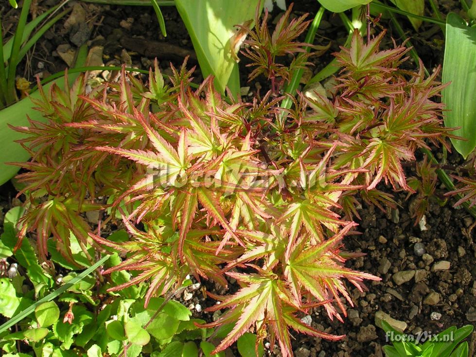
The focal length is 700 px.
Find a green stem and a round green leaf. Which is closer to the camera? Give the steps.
Green stem: at (300, 70), depth ≈ 48.8 cm
Round green leaf: at (163, 326), depth ≈ 43.8 cm
Comparison: 43.8 < 48.8
Closer: round green leaf
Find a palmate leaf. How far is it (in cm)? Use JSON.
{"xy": [322, 272], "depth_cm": 35.4}
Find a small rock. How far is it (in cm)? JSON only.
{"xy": [390, 321], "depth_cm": 46.4}
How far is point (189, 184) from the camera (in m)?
0.343
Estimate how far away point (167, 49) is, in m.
0.538
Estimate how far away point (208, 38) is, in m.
0.448
